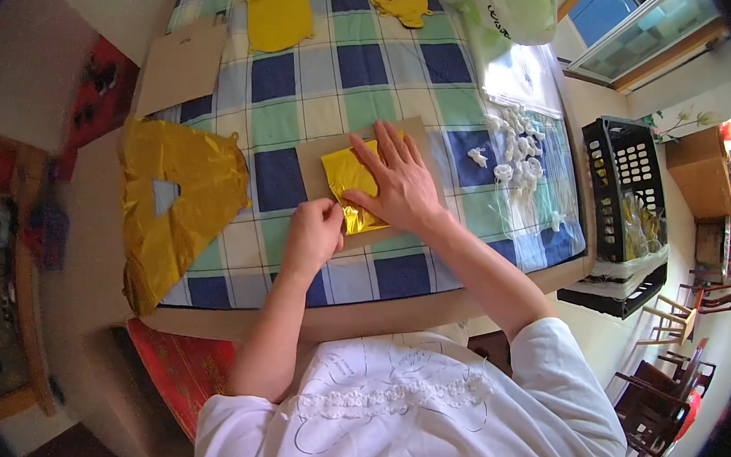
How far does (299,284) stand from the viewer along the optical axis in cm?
29.4

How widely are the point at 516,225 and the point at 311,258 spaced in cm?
31.7

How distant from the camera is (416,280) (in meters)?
0.378

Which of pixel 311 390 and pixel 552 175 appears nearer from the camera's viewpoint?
pixel 311 390

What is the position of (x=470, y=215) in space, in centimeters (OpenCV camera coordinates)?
(15.8, -1.9, 38.9)

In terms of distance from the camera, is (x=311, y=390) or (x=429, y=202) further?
(x=429, y=202)

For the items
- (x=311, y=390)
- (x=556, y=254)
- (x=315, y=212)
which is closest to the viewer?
(x=311, y=390)

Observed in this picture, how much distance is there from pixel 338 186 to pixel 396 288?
0.163 metres

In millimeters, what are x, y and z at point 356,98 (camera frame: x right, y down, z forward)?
(-13, -197, 379)

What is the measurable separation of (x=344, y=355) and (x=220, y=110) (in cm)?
41.1

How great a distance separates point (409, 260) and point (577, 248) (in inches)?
13.46

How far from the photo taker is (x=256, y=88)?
1.212ft

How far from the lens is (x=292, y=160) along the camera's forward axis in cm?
37.2

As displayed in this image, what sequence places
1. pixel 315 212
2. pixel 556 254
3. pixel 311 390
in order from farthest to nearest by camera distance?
pixel 556 254 → pixel 315 212 → pixel 311 390

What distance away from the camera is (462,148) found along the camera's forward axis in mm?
390

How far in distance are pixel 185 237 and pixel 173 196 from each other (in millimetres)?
74

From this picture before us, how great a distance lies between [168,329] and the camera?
1.202 ft

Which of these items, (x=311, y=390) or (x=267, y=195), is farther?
(x=267, y=195)

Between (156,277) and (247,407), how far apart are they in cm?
27.3

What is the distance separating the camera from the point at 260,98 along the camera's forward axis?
36.8 centimetres

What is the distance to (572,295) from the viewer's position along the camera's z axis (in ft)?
1.752

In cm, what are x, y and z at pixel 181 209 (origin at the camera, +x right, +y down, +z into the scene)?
(-29.4, -2.8, 36.1)

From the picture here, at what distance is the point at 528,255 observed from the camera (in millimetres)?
384
